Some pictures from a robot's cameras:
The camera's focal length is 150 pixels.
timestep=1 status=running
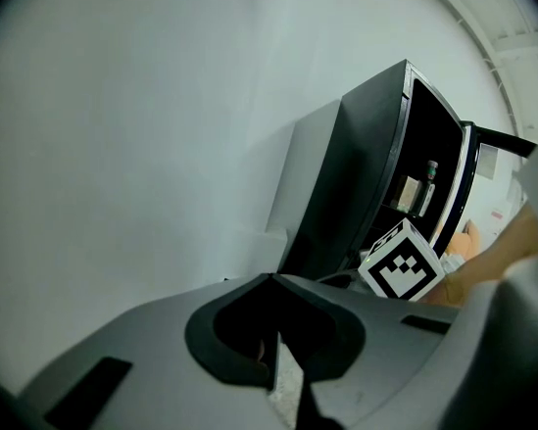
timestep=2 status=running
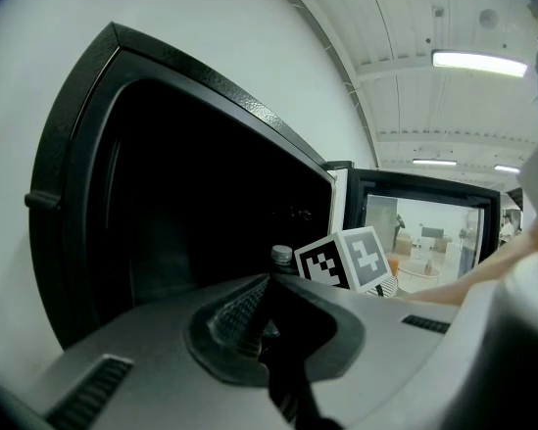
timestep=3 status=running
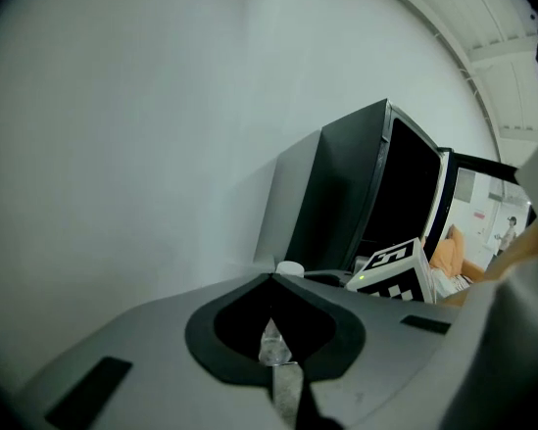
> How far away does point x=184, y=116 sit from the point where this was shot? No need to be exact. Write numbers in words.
thirty-nine centimetres
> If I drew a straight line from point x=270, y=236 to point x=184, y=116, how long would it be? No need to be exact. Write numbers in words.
sixty centimetres
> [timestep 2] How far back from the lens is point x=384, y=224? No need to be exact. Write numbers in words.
twenty-five centimetres
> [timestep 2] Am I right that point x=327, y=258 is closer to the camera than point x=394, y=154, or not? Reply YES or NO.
YES
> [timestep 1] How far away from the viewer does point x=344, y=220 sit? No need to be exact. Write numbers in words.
forty centimetres
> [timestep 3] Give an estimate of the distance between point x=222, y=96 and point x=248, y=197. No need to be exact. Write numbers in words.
thirty-seven centimetres
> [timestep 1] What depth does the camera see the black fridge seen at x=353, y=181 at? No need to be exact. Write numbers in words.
thirty-eight centimetres
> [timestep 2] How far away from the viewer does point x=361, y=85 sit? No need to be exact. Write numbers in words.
one hundred thirty-eight centimetres
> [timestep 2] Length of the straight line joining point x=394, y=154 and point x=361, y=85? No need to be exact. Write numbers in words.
two hundred eighty-seven centimetres
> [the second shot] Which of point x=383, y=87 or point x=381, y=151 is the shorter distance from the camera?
point x=383, y=87
